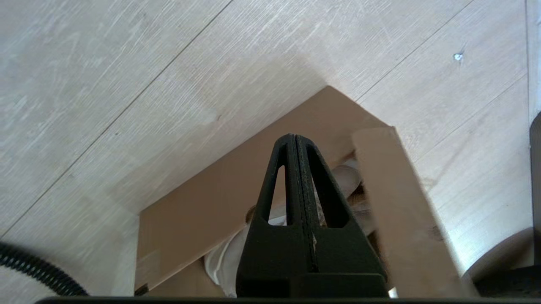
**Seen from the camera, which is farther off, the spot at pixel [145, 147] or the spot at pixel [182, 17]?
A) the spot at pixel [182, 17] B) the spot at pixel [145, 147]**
B) the spot at pixel [145, 147]

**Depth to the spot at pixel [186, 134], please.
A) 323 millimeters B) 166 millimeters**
A) 323 millimeters

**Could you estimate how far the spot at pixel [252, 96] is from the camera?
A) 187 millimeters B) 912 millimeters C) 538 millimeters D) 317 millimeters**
D) 317 millimeters

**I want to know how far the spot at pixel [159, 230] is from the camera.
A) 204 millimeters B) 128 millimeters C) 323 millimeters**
C) 323 millimeters

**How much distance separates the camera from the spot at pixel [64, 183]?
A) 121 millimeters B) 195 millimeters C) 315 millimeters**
C) 315 millimeters

